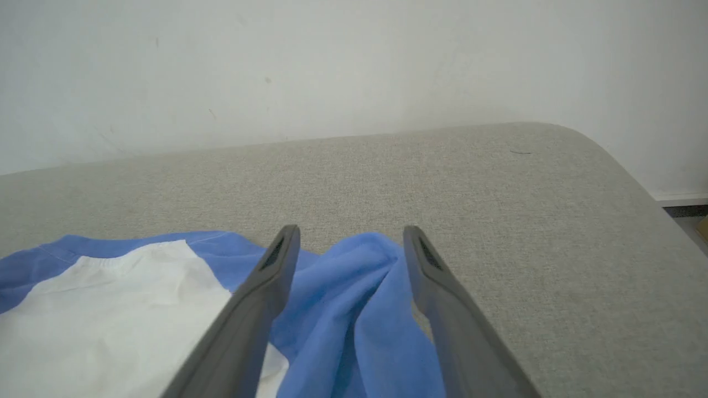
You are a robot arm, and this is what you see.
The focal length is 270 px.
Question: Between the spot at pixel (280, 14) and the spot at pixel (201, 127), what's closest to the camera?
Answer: Going with the spot at pixel (280, 14).

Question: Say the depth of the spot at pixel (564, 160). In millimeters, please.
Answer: I'd say 292 mm.

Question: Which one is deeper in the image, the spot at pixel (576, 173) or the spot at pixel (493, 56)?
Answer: The spot at pixel (493, 56) lies farther out.

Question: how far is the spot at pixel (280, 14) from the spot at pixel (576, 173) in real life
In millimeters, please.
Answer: Somewhere around 408 mm.

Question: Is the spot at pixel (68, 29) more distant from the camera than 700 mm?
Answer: no

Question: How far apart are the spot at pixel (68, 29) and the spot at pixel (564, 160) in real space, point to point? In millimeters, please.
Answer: The distance is about 708 mm.

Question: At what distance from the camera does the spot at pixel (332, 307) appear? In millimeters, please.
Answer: Maybe 164 mm.

